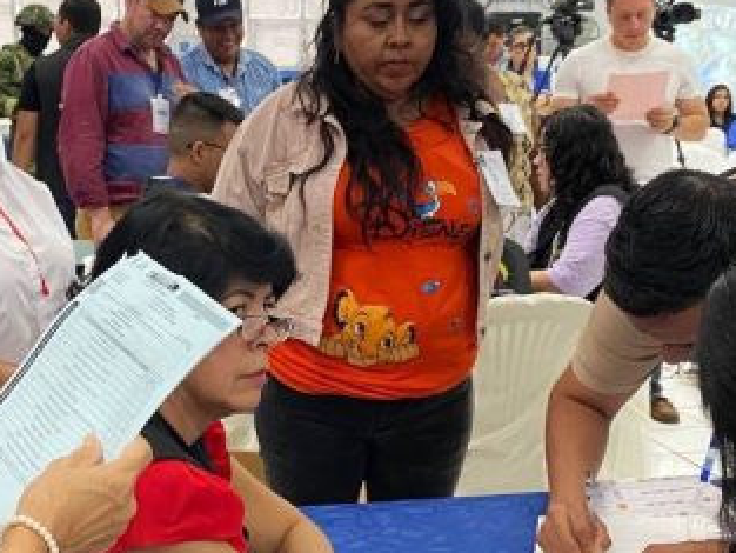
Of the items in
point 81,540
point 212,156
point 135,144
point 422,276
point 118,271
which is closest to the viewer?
point 81,540

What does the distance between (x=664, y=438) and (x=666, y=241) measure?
336cm

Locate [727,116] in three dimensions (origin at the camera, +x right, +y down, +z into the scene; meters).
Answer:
(2.23, -0.99, 8.22)

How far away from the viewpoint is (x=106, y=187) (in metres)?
4.19

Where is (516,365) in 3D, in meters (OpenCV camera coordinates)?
(0.32, 0.20, 2.81)

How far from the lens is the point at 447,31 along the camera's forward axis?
2.21 metres

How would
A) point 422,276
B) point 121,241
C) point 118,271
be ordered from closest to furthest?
point 118,271
point 121,241
point 422,276

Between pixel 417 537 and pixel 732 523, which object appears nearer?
pixel 732 523

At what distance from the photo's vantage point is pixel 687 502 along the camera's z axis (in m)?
1.70

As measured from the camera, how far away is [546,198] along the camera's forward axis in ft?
14.6

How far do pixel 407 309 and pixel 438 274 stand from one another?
0.27 feet

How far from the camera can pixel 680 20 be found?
6617mm

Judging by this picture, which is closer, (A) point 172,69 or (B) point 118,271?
(B) point 118,271

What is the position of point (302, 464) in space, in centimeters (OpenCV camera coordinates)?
(-11, 32, 210)

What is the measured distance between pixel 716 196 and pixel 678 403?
3.81 metres

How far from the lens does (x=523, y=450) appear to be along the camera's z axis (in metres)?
2.85

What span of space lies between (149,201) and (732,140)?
7.13 m

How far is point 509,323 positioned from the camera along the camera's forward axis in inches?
109

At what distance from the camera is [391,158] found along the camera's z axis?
6.86 ft

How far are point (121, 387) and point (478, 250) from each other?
1.21m

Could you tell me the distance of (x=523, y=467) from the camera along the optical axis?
2.86 m

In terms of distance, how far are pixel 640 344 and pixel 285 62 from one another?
585 inches
